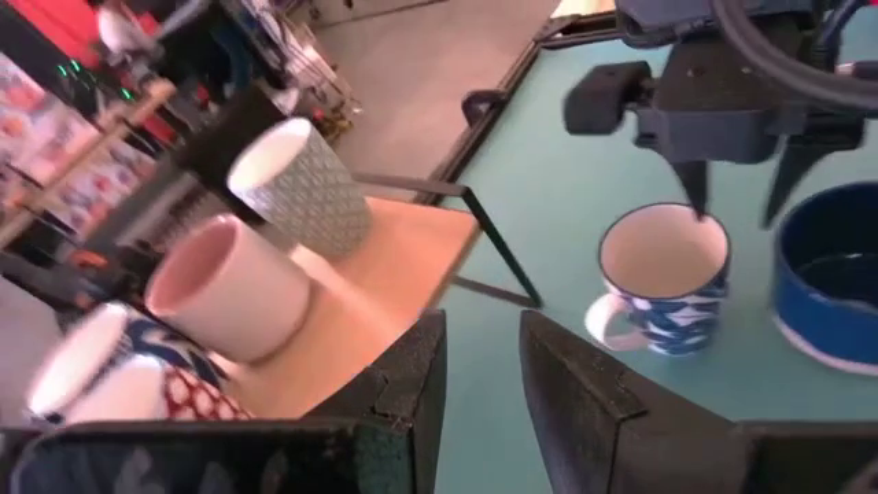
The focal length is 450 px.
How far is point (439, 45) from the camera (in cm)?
325.0
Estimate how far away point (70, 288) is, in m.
2.386
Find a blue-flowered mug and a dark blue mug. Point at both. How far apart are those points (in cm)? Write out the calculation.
Blue-flowered mug: pixel (114, 335), depth ≈ 29.7 cm
Dark blue mug: pixel (827, 233), depth ≈ 31.9 cm
Difference across the image ≈ 50.5 cm
Depth difference = 31.9 − 29.7 = 2.2 cm
Straight-line distance = √(difference across the image² + depth difference²) = √(50.5² + 2.2²) = 50.5 cm
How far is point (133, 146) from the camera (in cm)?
355.2
